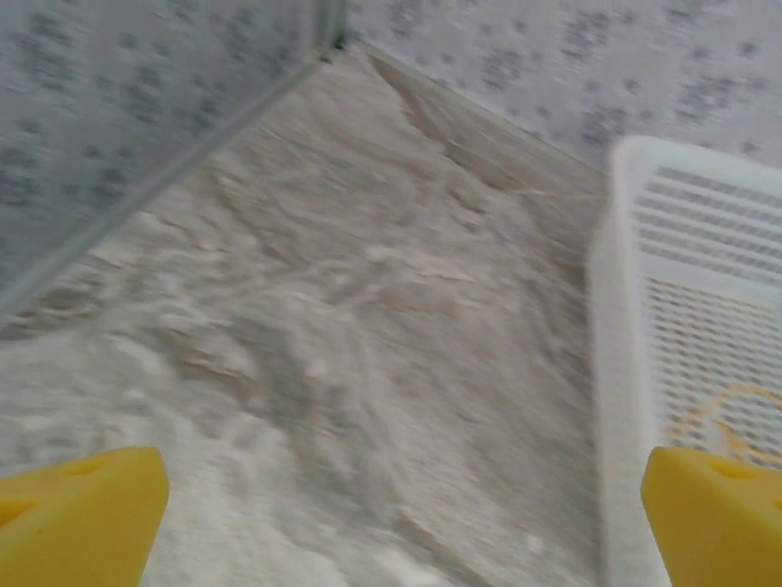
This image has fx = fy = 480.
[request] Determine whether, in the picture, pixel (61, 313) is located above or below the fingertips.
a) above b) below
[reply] a
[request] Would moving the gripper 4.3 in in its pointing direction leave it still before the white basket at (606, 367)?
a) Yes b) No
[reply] a
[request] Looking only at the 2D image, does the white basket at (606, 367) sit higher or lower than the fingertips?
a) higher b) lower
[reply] a
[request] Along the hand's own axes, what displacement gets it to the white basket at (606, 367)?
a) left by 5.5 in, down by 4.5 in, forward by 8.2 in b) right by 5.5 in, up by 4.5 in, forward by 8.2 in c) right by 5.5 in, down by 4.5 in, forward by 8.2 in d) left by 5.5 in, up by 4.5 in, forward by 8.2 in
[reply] c
